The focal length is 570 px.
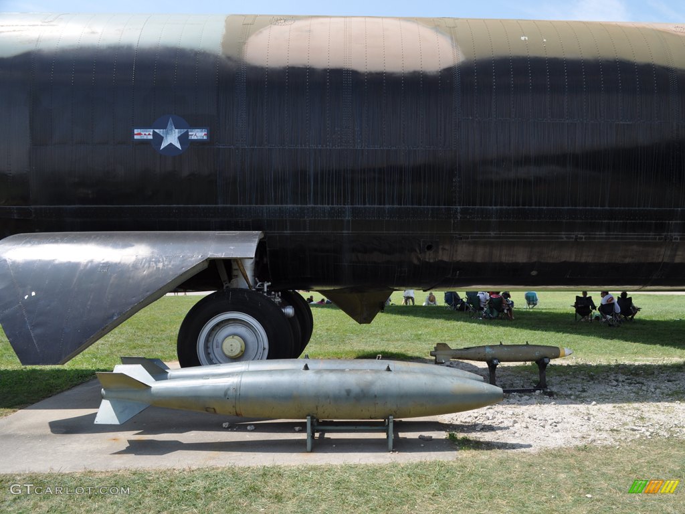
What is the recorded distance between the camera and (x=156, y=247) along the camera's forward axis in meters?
7.25

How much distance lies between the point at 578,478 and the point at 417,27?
629cm

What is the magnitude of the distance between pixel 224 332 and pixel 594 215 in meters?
5.33

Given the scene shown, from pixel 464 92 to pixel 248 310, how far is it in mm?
4161

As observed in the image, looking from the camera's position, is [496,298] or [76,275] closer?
[76,275]

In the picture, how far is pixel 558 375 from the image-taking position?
9664 mm

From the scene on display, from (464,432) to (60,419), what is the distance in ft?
16.3

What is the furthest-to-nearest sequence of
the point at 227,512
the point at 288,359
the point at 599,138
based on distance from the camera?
the point at 599,138 > the point at 288,359 > the point at 227,512

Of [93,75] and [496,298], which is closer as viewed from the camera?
[93,75]

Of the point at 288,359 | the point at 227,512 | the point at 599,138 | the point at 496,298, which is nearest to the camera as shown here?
the point at 227,512

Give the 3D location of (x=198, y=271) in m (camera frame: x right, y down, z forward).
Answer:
(-1.80, 0.18, 7.17)

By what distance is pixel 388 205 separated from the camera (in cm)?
785

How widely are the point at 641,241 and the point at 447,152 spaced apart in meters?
3.10

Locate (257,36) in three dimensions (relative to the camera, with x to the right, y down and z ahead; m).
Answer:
(-1.19, -3.11, 8.09)

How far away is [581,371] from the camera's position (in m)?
10.0

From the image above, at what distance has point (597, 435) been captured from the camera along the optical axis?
20.9 ft

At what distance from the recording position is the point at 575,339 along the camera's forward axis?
609 inches

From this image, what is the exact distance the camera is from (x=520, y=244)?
814 cm

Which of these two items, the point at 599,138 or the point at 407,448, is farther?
the point at 599,138

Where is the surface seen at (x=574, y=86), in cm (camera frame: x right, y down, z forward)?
(324, -238, 799)

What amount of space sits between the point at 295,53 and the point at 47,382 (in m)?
6.60

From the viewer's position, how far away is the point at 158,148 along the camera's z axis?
7.69 meters

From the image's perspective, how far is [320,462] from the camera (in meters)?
5.63
